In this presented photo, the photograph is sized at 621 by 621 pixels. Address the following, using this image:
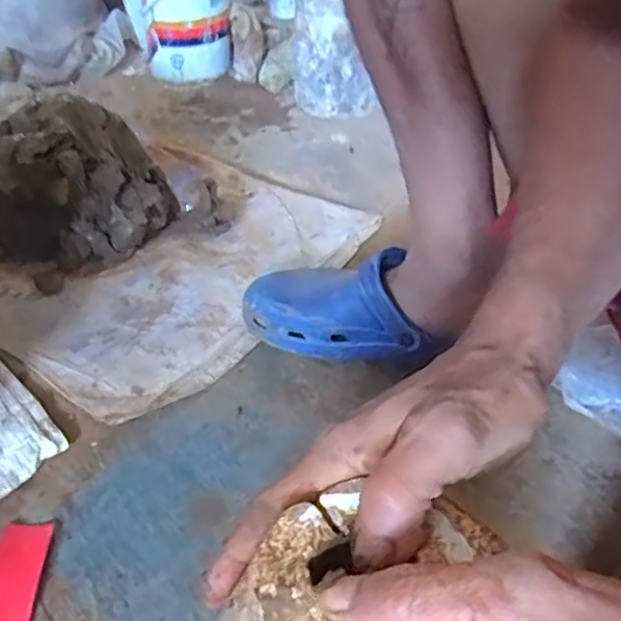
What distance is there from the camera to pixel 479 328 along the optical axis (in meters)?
0.28

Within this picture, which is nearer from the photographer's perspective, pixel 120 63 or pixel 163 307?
pixel 163 307

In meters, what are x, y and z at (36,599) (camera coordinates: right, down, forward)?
(-0.204, 0.216, 0.407)

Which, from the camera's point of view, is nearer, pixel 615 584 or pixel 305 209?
pixel 615 584

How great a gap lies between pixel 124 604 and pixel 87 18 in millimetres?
1276

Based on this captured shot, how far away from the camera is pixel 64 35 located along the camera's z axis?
1.25m

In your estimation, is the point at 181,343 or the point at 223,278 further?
the point at 223,278

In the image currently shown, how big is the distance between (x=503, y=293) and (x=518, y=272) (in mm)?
14

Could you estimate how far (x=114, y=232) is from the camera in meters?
0.69

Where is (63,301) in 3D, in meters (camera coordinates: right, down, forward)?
(-0.290, -0.010, 0.676)

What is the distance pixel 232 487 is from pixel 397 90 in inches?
13.88

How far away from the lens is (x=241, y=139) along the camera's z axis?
101.8 centimetres

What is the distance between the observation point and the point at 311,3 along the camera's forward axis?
0.98m

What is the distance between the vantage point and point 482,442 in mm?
232

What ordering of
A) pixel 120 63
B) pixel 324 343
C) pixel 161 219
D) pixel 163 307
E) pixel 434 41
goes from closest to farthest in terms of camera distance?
pixel 434 41, pixel 324 343, pixel 163 307, pixel 161 219, pixel 120 63

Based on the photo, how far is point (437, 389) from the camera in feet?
0.81

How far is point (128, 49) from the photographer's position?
1.29m

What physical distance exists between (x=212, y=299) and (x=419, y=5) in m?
0.34

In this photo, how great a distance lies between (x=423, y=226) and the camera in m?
0.55

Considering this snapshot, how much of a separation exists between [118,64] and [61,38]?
5.17 inches

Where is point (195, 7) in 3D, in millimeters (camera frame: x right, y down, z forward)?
(-218, -553, 1145)

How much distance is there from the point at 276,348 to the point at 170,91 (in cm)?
77.0

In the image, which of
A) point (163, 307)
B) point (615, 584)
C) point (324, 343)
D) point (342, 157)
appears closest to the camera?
point (615, 584)
